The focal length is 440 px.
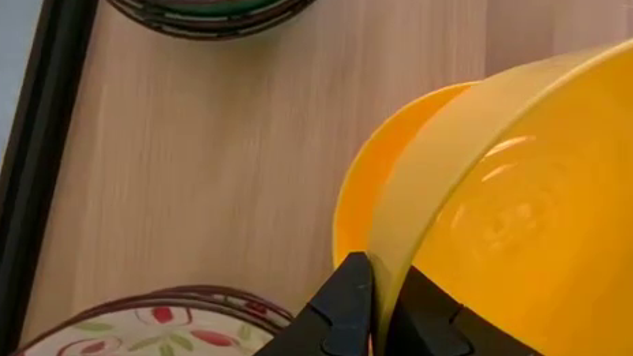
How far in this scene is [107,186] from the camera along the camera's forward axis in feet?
0.736

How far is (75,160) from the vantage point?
24.4 cm

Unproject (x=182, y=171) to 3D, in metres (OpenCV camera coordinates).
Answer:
(-0.066, -0.003, 0.221)

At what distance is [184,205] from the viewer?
0.219 m

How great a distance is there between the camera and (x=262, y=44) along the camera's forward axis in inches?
8.96

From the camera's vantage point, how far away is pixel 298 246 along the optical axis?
21.2cm

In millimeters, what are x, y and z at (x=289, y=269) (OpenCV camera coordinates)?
(-13, 44, 211)

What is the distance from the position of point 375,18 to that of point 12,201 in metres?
0.222

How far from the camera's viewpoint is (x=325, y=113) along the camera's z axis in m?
0.219

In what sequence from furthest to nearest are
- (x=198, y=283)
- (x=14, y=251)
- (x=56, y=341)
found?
(x=14, y=251), (x=198, y=283), (x=56, y=341)

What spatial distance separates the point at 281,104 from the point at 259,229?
0.063 metres

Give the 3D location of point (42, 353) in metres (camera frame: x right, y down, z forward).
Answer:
(-0.074, 0.048, 0.119)

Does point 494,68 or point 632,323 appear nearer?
point 632,323

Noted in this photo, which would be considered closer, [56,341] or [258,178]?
[56,341]

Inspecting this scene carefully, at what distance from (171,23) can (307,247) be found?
0.113 m

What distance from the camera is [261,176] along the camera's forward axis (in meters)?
0.218

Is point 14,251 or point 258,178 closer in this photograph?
point 258,178

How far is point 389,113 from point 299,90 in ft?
0.151

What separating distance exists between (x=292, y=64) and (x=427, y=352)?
0.604 feet

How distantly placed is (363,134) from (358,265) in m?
0.131

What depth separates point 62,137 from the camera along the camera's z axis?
0.819 ft

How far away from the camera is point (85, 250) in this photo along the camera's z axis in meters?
0.223

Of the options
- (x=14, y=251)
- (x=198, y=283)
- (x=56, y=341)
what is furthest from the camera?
(x=14, y=251)
